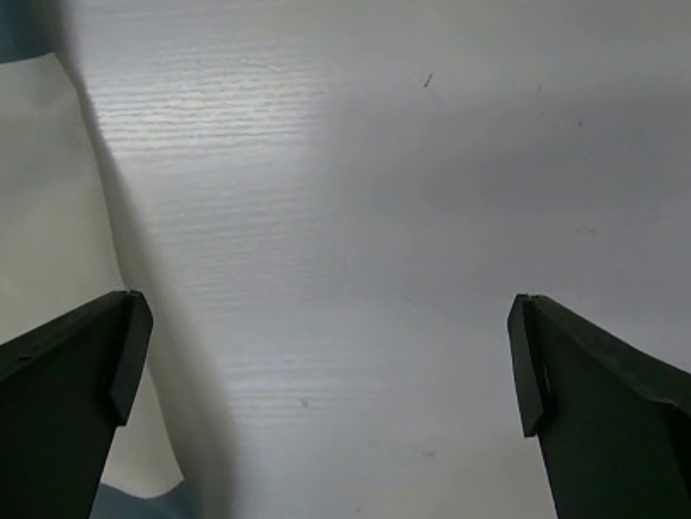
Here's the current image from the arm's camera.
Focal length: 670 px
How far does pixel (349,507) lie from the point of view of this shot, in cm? 33.5cm
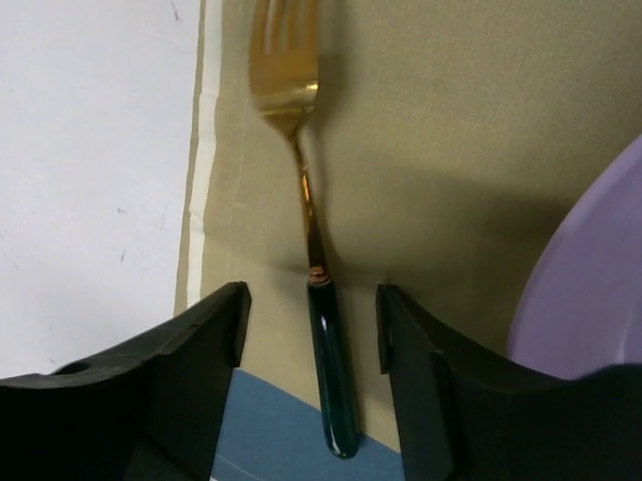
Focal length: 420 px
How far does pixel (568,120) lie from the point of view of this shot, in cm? 10.5cm
